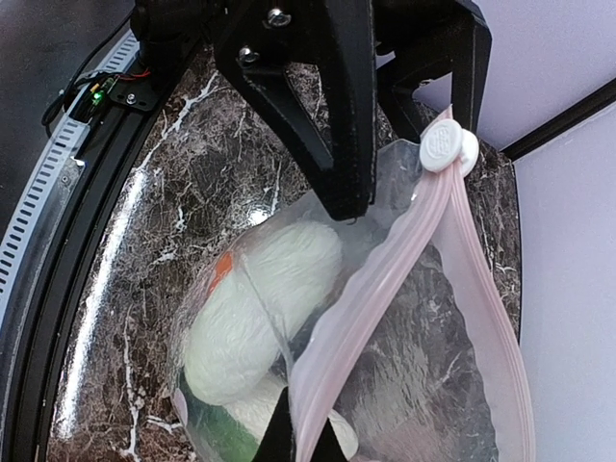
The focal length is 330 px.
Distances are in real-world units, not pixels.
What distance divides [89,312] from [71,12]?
0.51 meters

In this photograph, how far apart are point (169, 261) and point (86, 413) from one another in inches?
8.06

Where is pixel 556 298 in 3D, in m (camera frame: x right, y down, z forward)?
(0.493, 0.128, 0.488)

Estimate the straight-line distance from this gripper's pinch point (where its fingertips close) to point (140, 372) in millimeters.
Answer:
294

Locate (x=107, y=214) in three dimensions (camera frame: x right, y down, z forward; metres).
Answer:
(-0.226, -0.021, 0.344)

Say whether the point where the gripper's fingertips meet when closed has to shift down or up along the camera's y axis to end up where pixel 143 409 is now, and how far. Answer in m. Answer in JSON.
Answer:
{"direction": "down", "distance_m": 0.142}

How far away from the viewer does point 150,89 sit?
39.7 cm

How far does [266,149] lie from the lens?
0.44 meters

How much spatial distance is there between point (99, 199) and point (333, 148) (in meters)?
0.36

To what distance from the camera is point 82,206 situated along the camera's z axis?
335 millimetres

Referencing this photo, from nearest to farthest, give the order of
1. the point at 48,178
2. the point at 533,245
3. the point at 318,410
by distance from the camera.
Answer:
the point at 318,410, the point at 48,178, the point at 533,245

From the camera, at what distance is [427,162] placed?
0.08 metres

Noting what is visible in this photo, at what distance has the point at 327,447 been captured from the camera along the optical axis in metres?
0.06

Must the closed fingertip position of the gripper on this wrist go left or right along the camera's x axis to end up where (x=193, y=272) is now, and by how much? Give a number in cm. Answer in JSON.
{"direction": "left", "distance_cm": 12.0}

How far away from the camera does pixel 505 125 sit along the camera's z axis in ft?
2.10

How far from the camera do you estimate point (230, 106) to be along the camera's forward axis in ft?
1.45

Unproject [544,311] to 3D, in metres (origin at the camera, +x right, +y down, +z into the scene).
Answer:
(0.477, 0.155, 0.507)

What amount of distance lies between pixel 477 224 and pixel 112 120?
0.62 m

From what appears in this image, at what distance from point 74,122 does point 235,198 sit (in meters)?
0.25

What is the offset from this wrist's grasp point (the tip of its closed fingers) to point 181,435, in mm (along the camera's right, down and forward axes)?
(-131, 174, 208)

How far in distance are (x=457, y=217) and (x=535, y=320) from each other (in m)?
0.64

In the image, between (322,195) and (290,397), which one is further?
(322,195)

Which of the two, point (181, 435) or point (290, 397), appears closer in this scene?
point (290, 397)

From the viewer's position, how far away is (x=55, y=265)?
0.31 meters

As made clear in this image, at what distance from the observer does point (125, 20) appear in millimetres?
382

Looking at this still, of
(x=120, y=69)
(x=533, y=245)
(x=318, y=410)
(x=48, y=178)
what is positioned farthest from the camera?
(x=533, y=245)

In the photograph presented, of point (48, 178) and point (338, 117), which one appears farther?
point (48, 178)
